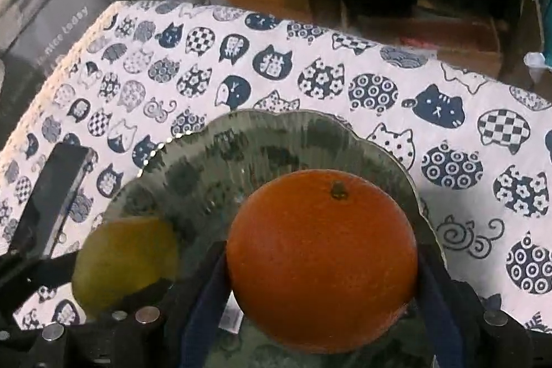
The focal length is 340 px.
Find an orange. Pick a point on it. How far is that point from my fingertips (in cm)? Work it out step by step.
Where the fingertips would meet: pixel (323, 258), depth ≈ 12.9 cm
Orange: pixel (322, 249), depth ≈ 9.0 cm
Forward = object depth - fingertip depth = 9.0 - 12.9 = -3.9 cm
Right of the fingertips ≈ -0.1 cm
Down from the fingertips ≈ -1.3 cm
Distance = √(forward² + right² + down²) = √((-3.9)² + (-0.1)² + (-1.3)²) = 4.1 cm
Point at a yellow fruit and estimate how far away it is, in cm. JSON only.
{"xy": [124, 256], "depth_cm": 16.7}
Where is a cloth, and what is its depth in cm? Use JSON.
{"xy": [550, 214], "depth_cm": 18.3}
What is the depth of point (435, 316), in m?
0.08
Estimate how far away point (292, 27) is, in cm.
30.8
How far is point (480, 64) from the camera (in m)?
0.54
